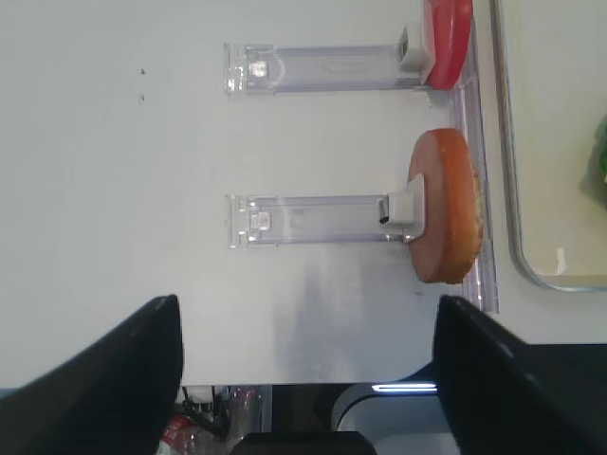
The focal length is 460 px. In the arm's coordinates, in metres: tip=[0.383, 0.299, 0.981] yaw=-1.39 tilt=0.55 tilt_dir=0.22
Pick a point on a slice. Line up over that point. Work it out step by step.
Slice: pixel (443, 253)
Spot straight below the gripper: (310, 297)
Gap right in the image ≈ 0.070 m
Gap up in the image ≈ 0.024 m
Image right, in the arm's axes = (cos(yaw), sin(yaw)) = (cos(-1.39), sin(-1.39)) = (0.180, -0.984)
Image up, in the arm's axes = (-sin(yaw), cos(yaw)) = (0.984, 0.180)
Move = gap right · image right + gap up · image up = 0.070 · (0.180, -0.984) + 0.024 · (0.984, 0.180) = (0.036, -0.065) m
Goal = tip + move = (0.383, 0.299) + (0.036, -0.065) = (0.419, 0.234) m
Distance to move = √(0.036² + (-0.065)²) = 0.074 m
Lined up before moving (within 0.02 m)? 0.074 ≥ 0.02, so no
